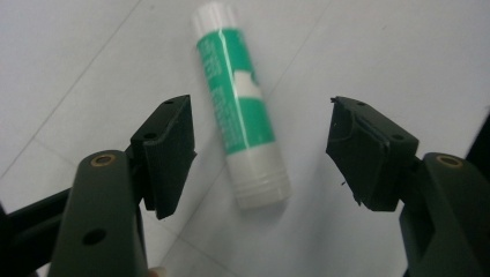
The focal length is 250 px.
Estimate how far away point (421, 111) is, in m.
0.139
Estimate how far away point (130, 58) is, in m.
0.137
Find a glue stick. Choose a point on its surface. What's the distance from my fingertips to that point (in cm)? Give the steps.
Where the fingertips would meet: at (256, 127), depth ≈ 10.8 cm
Glue stick: at (254, 159), depth ≈ 10.9 cm
Ahead = object depth - fingertip depth = 10.9 - 10.8 = 0.1 cm
Right of the fingertips ≈ -0.1 cm
Down from the fingertips ≈ 1.4 cm
Distance = √(ahead² + right² + down²) = √(0.1² + (-0.1)² + 1.4²) = 1.4 cm
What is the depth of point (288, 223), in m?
0.128
